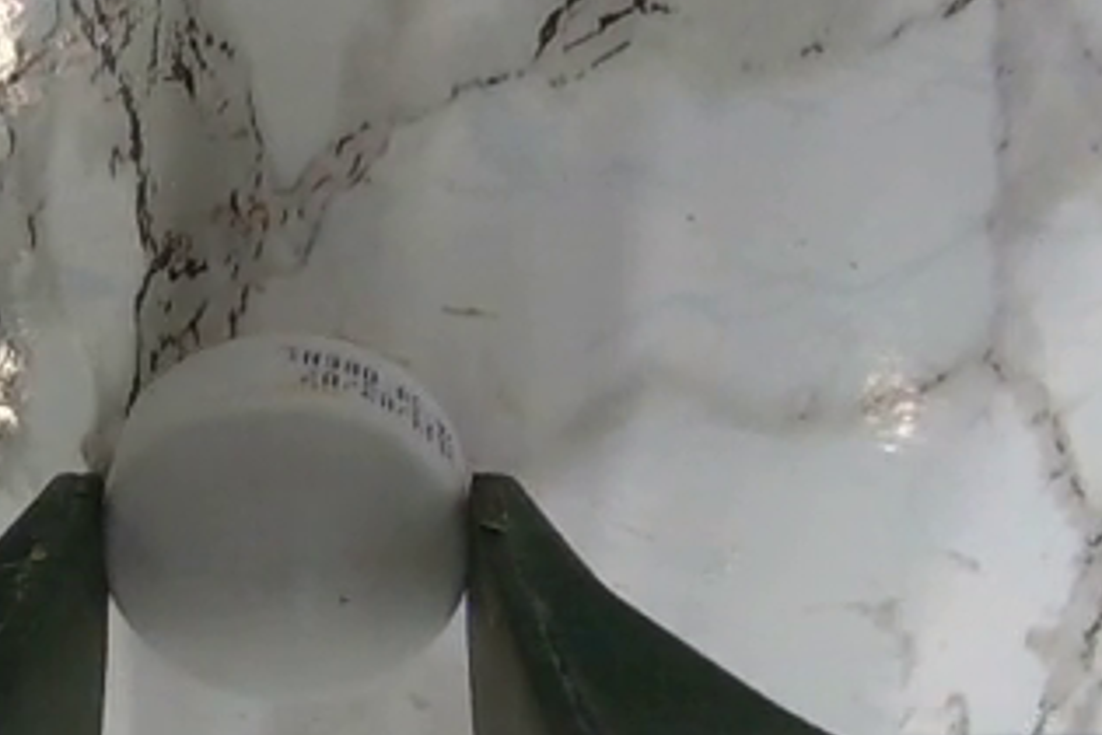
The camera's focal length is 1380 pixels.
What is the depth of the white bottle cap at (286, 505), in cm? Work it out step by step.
Actual size ≈ 3.8 cm
Edge pixels: (286, 337), (286, 694)
Apparent size = 694 - 337 = 357 px
Depth = focal length · actual size / apparent size = 1380 · 3.8 / 357 = 14.7 cm
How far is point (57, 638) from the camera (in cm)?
10.3
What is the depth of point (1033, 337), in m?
0.15
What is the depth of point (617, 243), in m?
0.14
